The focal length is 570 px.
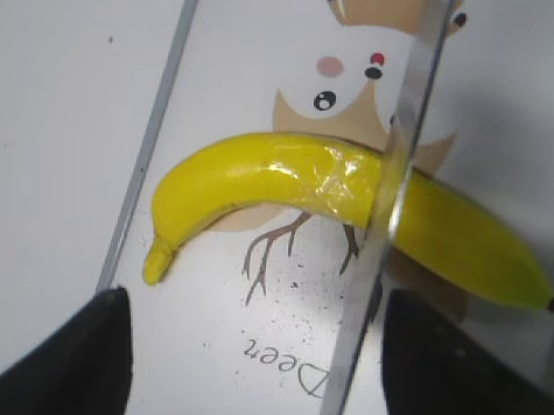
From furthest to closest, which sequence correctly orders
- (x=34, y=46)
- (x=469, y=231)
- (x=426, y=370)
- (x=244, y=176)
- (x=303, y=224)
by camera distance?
(x=34, y=46)
(x=303, y=224)
(x=244, y=176)
(x=469, y=231)
(x=426, y=370)

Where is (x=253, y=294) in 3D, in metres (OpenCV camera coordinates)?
(-0.012, 0.043, 0.289)

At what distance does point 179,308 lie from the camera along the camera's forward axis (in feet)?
0.976

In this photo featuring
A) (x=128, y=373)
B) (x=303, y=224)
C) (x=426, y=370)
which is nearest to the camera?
(x=426, y=370)

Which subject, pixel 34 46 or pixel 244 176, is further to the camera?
pixel 34 46

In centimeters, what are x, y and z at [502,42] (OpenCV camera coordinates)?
(10.4, -7.7, 27.0)

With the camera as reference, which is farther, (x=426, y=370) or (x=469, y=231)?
(x=469, y=231)

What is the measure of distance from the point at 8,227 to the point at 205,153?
0.145 metres

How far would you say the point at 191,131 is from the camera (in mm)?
304

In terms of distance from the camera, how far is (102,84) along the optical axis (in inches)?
12.62

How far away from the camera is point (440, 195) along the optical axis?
0.799 feet

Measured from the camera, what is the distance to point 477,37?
0.272 metres

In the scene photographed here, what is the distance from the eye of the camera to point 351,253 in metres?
0.278

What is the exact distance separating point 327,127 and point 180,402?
158 millimetres

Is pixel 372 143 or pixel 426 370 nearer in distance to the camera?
pixel 426 370

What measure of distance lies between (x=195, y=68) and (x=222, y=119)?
0.107ft

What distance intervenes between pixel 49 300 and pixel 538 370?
0.250 metres

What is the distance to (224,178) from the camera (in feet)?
0.862

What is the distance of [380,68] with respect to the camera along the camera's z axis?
280 mm

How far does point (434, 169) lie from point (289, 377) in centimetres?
12.1

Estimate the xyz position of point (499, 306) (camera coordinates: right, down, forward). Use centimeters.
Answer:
(9.8, 4.3, 26.3)

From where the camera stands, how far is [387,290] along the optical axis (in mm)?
275

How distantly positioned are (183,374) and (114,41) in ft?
0.615
